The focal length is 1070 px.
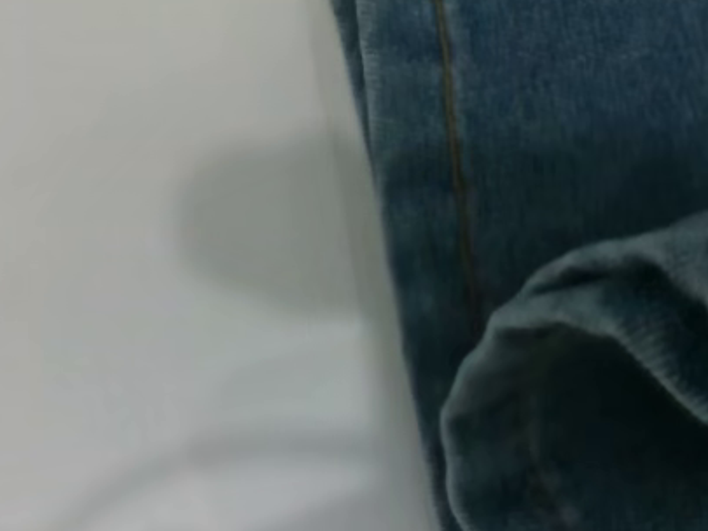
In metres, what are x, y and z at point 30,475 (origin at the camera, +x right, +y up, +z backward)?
(-0.061, -0.040, -0.208)

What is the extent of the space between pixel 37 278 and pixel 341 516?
7.4cm

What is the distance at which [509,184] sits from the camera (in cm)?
19.9

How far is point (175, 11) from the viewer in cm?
21.7

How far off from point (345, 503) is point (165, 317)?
0.05 meters

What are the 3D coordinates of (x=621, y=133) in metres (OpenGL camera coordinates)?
(0.050, 0.025, -0.198)

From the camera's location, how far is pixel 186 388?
0.21 m

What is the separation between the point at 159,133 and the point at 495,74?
66 mm

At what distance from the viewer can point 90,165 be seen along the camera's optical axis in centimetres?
21.4

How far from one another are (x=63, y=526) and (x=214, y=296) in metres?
0.05

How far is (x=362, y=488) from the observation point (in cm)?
20.3

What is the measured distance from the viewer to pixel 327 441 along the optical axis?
0.670 ft

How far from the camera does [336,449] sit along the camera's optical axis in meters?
0.20

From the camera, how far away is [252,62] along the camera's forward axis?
21.5cm

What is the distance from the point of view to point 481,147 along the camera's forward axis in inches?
7.91

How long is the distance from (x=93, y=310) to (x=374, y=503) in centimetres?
6.6

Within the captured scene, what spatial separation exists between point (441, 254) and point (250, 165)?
0.04 metres

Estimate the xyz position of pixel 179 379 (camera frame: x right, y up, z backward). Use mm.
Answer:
(-33, -22, -208)
